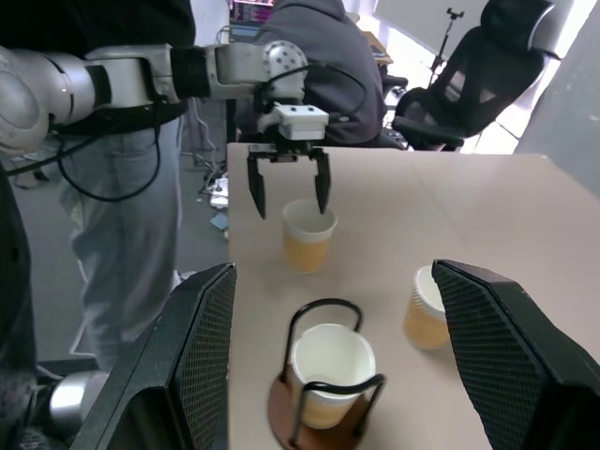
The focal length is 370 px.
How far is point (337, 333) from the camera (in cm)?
33.9
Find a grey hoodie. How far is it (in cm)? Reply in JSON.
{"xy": [317, 25], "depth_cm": 99.4}
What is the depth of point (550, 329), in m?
0.068
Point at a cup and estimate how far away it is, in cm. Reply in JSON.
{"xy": [311, 246], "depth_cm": 48.3}
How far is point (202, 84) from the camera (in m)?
0.425
